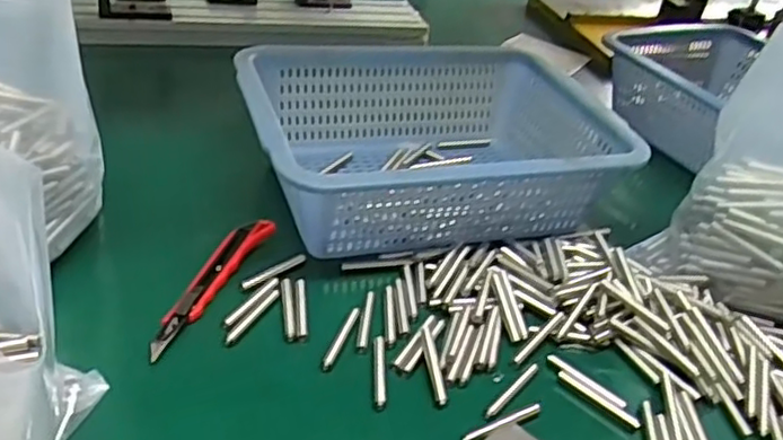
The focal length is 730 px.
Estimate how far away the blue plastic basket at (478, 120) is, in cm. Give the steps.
Opposite edges: (261, 146), (650, 149)
Actual size parallel to the image plane: about 34.0 cm
Size in pixels = sqrt((650 - 261)^2 + (149 - 146)^2) = 389 px
Depth = focal length * actual size / size in pixels = 730 * 34.0 / 389 = 63.8 cm
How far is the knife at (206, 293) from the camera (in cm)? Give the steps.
Opposite edges: (272, 221), (149, 361)
Actual size parallel to the image plane: about 13.0 cm
Size in pixels = sqrt((272 - 149)^2 + (361 - 221)^2) = 186 px
Depth = focal length * actual size / size in pixels = 730 * 13.0 / 186 = 51.0 cm
